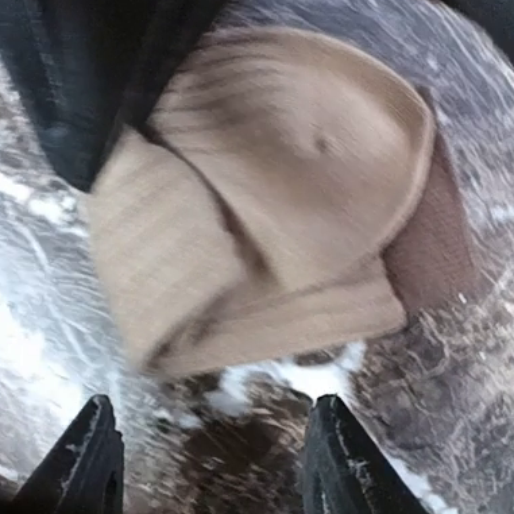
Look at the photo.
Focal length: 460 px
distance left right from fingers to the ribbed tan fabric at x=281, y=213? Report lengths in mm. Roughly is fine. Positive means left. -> -16
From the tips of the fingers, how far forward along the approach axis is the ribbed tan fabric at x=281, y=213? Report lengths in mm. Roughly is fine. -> 52
